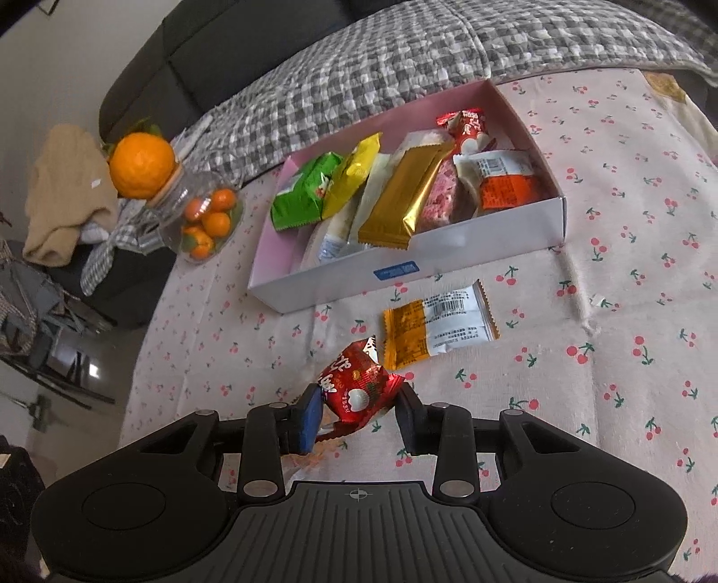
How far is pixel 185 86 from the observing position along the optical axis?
0.779 metres

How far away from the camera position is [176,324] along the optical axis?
417mm

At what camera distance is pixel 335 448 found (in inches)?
8.30

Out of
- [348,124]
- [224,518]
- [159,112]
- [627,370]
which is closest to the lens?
[224,518]

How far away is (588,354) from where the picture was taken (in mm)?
159

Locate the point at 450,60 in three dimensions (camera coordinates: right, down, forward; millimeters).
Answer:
(105, -287, 297)

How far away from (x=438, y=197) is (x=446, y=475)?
21.4cm

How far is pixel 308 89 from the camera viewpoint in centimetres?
38.8

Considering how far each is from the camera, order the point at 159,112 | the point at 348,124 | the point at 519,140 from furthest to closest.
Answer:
the point at 159,112, the point at 348,124, the point at 519,140

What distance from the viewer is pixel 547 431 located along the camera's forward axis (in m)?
0.073

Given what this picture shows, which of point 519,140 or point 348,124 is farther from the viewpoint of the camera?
point 348,124

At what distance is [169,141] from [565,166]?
117.6cm

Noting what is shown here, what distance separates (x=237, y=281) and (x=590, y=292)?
0.354m

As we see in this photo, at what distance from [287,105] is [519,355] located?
17.00 inches

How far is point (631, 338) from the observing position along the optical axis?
0.483 ft

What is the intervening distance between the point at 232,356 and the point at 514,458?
0.989ft

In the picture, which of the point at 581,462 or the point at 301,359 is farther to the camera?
the point at 301,359

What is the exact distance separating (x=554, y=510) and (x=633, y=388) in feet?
0.485

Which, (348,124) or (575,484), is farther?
(348,124)

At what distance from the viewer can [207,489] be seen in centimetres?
5.3

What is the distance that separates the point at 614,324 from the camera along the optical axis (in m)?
0.157

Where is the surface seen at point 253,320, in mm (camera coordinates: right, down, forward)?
(-107, 11, 326)

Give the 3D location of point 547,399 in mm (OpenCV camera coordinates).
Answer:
(105, 50, 161)
